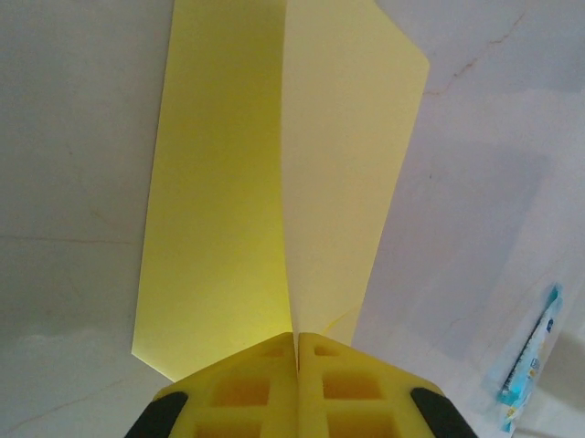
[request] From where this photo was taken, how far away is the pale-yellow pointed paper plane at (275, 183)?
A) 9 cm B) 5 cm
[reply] A) 9 cm
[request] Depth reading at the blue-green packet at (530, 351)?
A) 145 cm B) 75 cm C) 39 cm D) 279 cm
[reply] C) 39 cm
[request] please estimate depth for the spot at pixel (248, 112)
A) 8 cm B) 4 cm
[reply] A) 8 cm
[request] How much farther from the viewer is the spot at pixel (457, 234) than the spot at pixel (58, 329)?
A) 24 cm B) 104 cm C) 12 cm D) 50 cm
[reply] C) 12 cm
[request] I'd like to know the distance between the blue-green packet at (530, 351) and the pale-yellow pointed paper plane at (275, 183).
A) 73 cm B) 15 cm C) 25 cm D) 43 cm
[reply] D) 43 cm
